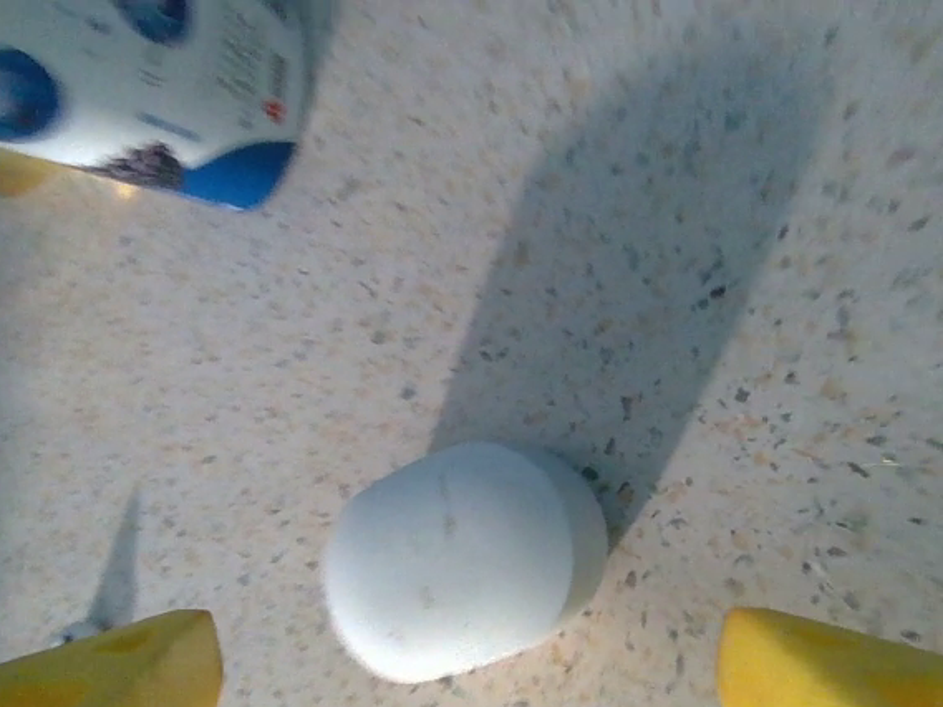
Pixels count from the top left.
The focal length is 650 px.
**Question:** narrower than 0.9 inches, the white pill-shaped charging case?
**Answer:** nope

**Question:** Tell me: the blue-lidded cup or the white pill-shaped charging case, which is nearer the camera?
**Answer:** white pill-shaped charging case

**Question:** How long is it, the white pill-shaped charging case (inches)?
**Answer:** 2.3

